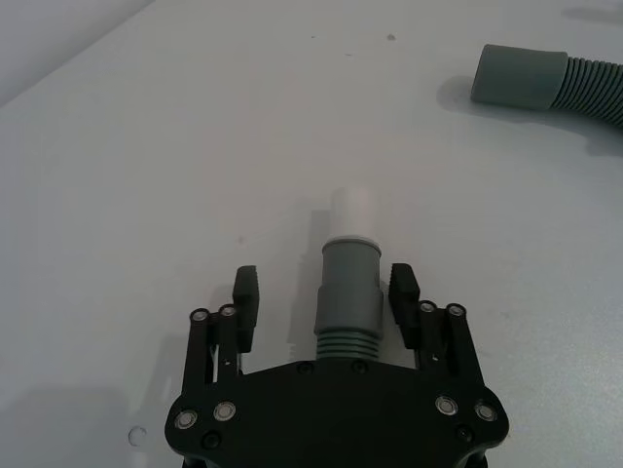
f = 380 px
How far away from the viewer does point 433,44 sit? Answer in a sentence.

From the viewpoint of this photo, point 433,44 is 23.2 cm away.

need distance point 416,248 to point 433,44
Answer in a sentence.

The vector from point 416,248 to point 433,44 has a length of 14.2 cm.

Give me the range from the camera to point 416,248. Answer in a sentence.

Point 416,248 sits 16.5 cm from the camera.

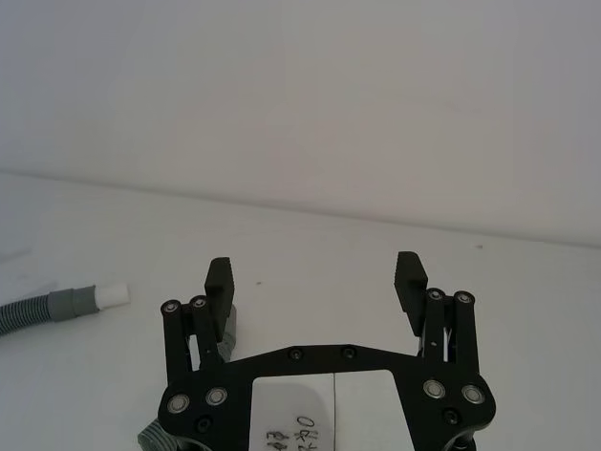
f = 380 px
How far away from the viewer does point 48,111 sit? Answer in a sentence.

From the viewpoint of this photo, point 48,111 is 50.0 cm away.

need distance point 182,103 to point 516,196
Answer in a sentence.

The vector from point 182,103 to point 516,196 has a length of 41.8 cm.

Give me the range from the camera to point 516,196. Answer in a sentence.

Point 516,196 sits 44.4 cm from the camera.

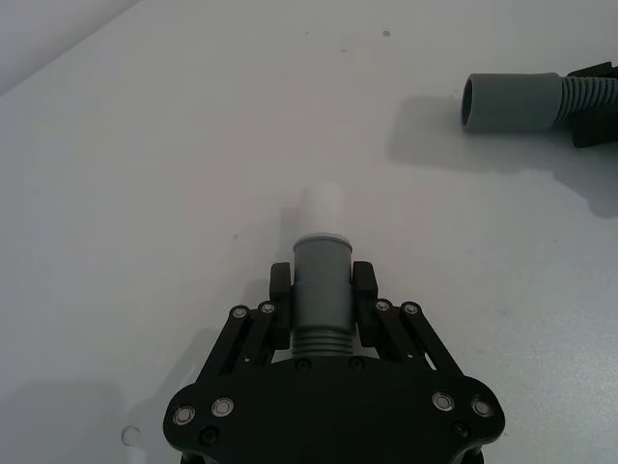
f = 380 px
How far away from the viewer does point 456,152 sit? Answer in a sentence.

From the viewpoint of this photo, point 456,152 is 18.0 cm away.

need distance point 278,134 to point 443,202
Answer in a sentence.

The vector from point 278,134 to point 443,202 has a length of 8.2 cm.

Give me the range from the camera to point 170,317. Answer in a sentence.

Point 170,317 sits 14.3 cm from the camera.

